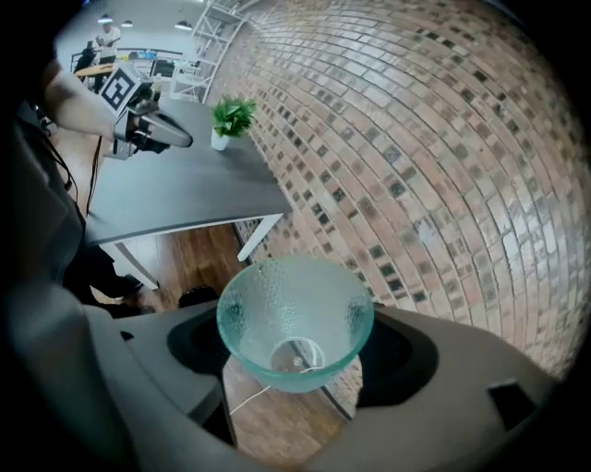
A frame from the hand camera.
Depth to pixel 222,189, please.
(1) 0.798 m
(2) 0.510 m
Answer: 2
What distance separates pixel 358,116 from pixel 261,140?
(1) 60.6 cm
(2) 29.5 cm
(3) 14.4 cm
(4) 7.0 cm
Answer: 1
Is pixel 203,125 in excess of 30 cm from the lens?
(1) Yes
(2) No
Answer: 1
